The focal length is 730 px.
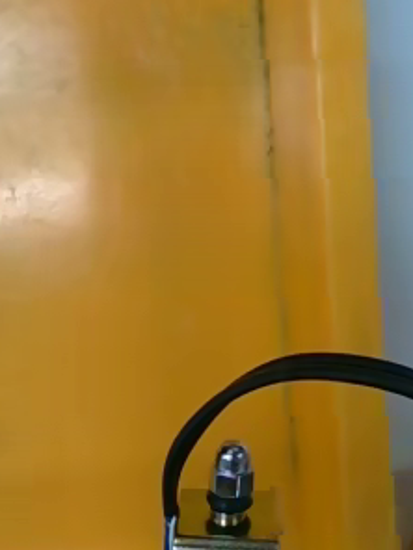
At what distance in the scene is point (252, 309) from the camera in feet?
0.925

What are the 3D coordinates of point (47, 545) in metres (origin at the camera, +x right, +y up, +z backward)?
(-0.063, -0.107, -0.288)

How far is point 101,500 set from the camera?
28.7cm

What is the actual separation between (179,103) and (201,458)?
13.7 centimetres

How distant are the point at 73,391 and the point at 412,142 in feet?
0.531

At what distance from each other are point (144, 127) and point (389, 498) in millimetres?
156

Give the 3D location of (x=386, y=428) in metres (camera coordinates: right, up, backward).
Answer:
(0.055, -0.047, -0.221)

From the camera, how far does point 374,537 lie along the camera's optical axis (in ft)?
0.736

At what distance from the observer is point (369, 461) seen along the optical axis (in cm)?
22.2

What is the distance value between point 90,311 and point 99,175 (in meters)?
0.051

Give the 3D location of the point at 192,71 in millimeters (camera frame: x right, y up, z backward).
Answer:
(-5, 76, -272)

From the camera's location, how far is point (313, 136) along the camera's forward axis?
0.215 m

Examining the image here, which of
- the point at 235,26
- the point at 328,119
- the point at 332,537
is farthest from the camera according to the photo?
the point at 235,26

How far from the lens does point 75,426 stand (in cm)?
28.4

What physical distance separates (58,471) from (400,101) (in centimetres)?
19.5

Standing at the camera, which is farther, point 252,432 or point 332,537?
point 252,432

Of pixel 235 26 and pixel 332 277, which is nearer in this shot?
pixel 332 277

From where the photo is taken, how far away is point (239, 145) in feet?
0.904

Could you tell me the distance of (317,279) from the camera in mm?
226

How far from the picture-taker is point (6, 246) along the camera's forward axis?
27.6cm

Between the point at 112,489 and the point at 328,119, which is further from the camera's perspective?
the point at 112,489

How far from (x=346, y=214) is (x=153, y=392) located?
0.113 m

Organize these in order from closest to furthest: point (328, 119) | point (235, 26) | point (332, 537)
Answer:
1. point (328, 119)
2. point (332, 537)
3. point (235, 26)
